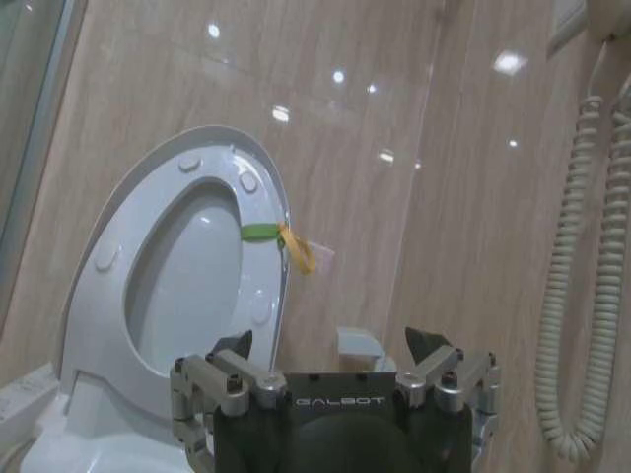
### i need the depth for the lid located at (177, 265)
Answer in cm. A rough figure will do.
65 centimeters.

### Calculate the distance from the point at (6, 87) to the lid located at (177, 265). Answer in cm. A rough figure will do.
64 centimeters.

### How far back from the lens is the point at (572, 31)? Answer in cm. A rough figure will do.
41 centimeters.

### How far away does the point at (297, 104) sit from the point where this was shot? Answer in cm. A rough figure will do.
97 centimeters.

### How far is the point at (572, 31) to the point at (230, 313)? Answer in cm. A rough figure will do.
64 centimeters.

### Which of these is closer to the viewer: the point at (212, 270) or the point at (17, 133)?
The point at (212, 270).

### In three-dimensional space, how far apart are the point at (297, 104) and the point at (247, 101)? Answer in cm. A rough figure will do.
15 centimeters.

